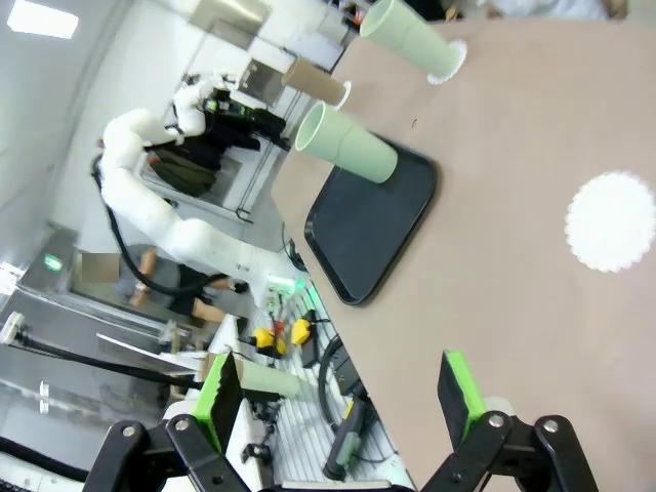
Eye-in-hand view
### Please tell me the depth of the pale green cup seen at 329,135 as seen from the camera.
Maybe 53.7 cm.

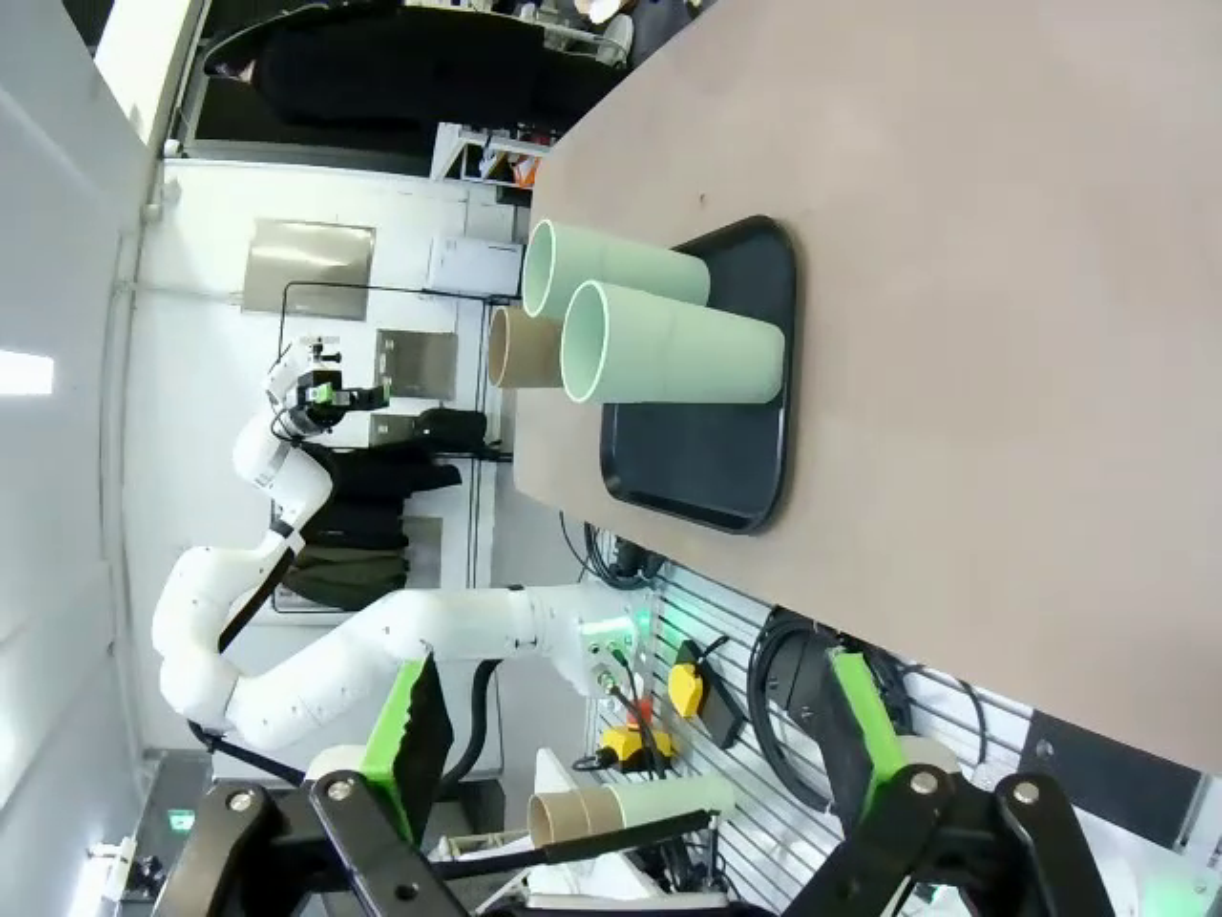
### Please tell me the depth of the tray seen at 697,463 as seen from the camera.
Maybe 64.0 cm.

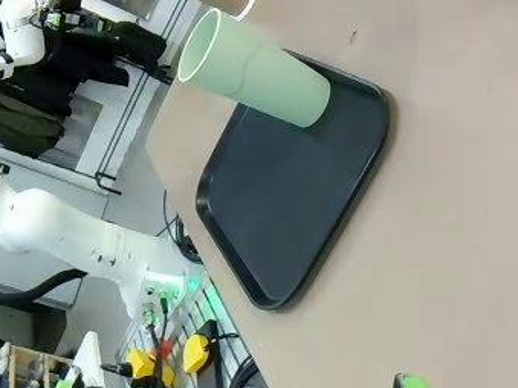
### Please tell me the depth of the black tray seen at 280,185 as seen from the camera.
Maybe 64.9 cm.

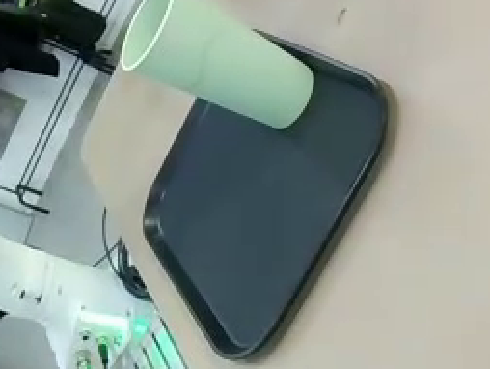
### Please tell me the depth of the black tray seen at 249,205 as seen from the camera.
Maybe 64.9 cm.

